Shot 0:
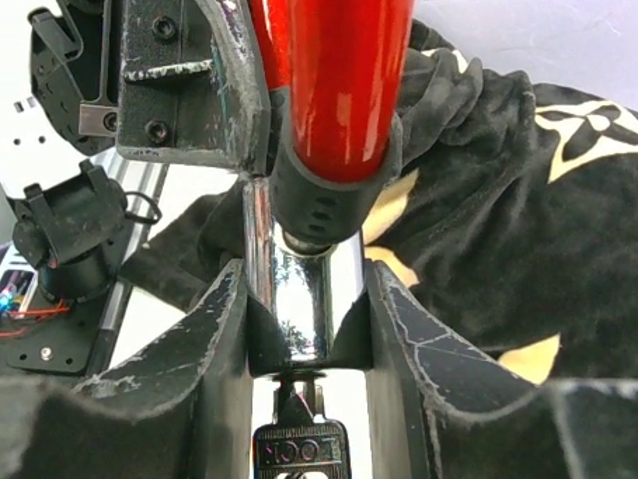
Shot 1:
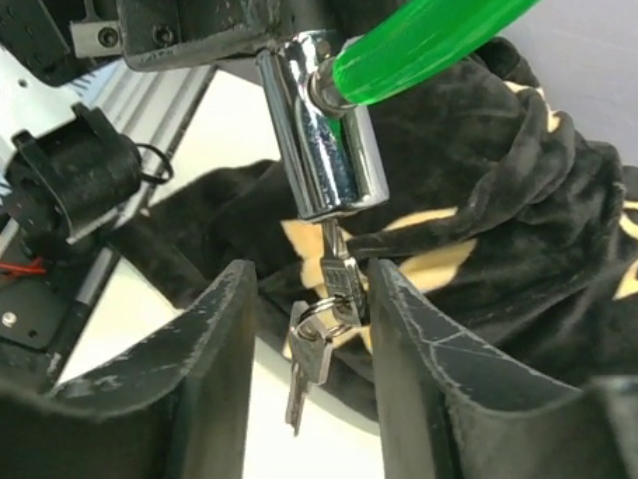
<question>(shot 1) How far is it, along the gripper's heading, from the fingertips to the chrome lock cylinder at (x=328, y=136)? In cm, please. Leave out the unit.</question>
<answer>1.0</answer>
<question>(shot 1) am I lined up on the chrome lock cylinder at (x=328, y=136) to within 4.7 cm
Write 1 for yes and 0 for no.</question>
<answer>1</answer>
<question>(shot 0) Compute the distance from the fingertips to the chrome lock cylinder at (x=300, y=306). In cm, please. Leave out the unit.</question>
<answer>3.4</answer>
